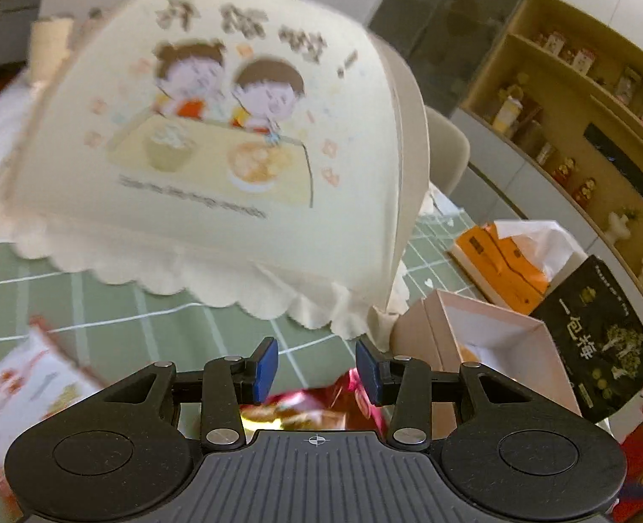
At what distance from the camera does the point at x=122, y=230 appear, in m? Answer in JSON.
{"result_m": 0.204}

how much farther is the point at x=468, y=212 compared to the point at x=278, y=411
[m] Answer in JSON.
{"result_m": 1.081}

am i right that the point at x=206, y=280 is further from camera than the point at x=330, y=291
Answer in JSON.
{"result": false}

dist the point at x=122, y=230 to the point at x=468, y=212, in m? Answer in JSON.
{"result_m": 1.322}

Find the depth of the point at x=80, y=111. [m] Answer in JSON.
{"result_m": 0.172}

